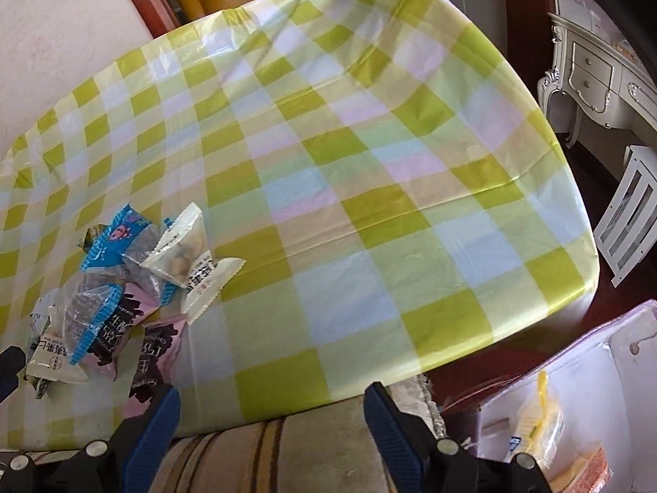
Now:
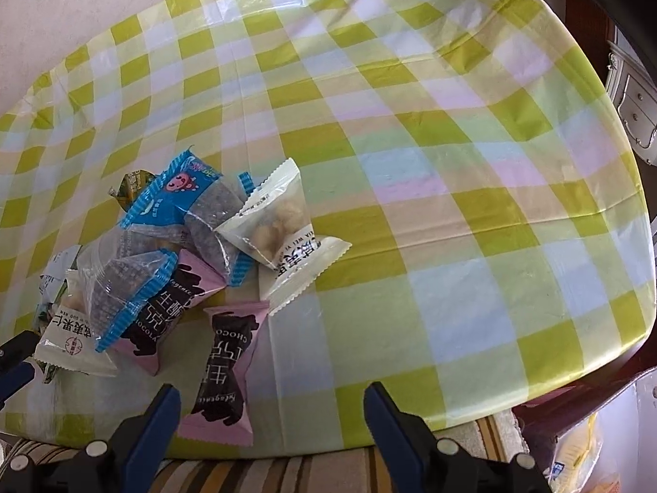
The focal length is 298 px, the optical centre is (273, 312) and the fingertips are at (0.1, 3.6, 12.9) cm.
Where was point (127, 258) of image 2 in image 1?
[85, 292]
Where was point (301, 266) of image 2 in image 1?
[208, 284]
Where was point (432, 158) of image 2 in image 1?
[327, 173]
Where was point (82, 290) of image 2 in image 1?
[59, 321]
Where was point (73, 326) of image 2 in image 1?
[54, 348]
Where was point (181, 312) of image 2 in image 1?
[128, 329]
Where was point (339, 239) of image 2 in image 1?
[237, 258]
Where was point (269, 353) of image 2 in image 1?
[189, 353]
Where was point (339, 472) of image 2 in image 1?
[238, 441]
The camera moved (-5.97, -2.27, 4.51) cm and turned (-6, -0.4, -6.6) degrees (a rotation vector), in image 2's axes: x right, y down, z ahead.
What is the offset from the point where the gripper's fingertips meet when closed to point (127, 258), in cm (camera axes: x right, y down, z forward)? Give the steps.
Same point in image 1: (85, 292)
Lens distortion: too large to triangulate
Depth ≈ 15.2 cm
Right of the camera ≈ -8.2 cm
Down from the camera ≈ -3.0 cm
From the fingertips = (right, down, depth) − fingertips = (-8.2, -3.0, 15.2) − (0.1, 3.6, 12.9) = (-8.3, -6.6, 2.3) cm
Would the fingertips close on that exact spot? no
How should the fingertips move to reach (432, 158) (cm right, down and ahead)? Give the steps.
Same point in image 1: (327, 173)
Lens distortion: too large to triangulate
Depth ≈ 18.9 cm
Right of the camera ≈ 12.7 cm
Down from the camera ≈ -12.3 cm
From the fingertips = (right, down, depth) − fingertips = (12.7, -12.3, 18.9) − (0.1, 3.6, 12.9) = (12.6, -15.9, 6.0) cm
Would the fingertips close on that exact spot? no
